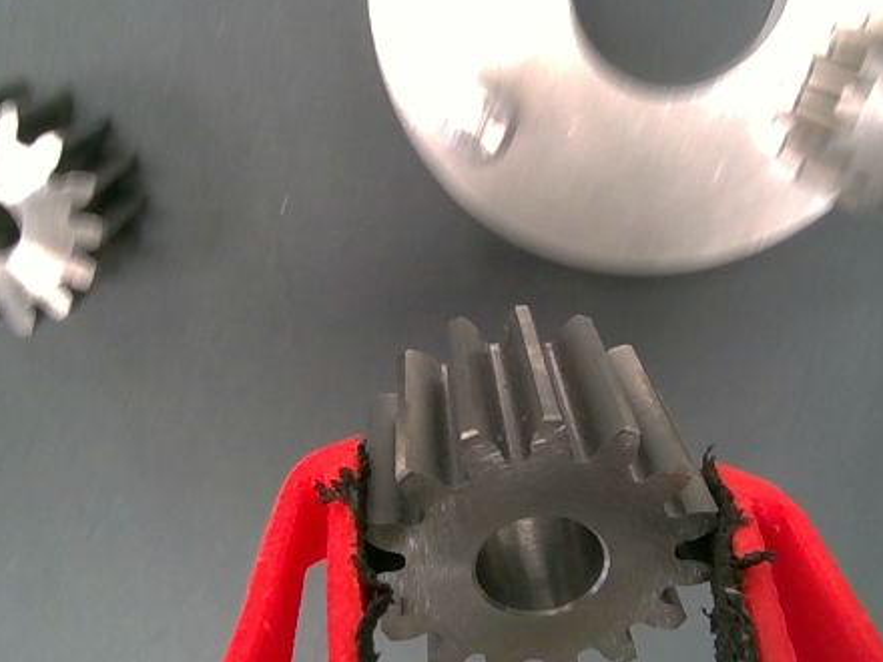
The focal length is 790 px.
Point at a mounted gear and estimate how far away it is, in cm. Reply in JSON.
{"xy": [540, 498], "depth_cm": 8.2}
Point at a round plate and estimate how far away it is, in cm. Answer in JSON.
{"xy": [611, 173], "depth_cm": 19.4}
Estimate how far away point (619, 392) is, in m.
0.09
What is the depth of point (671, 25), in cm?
18.6
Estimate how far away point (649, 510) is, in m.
0.08
